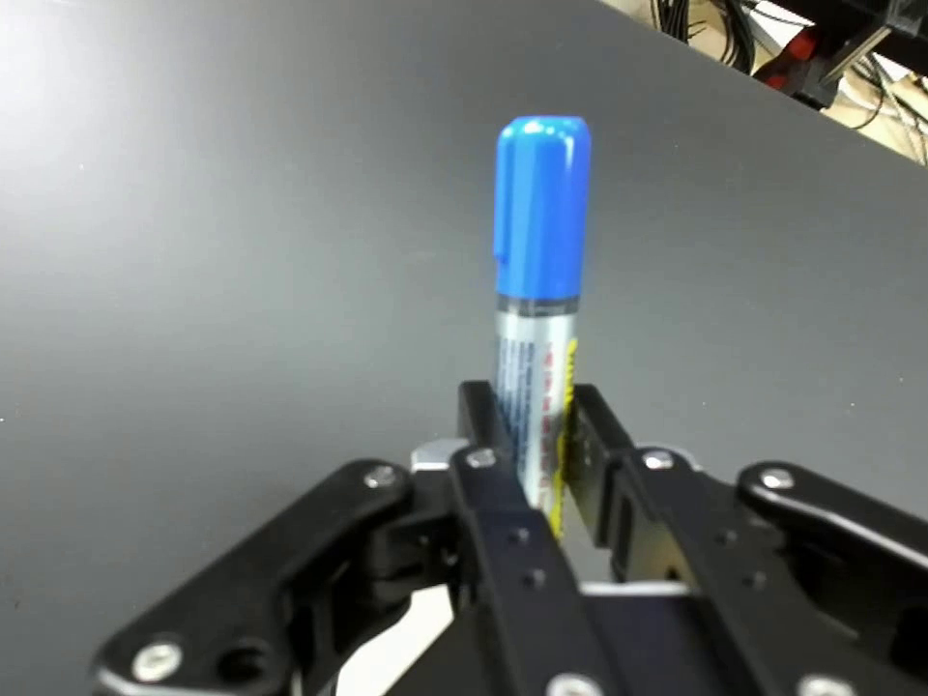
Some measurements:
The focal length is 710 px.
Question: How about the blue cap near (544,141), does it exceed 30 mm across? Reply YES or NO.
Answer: NO

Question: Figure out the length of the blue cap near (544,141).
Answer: ~37 mm

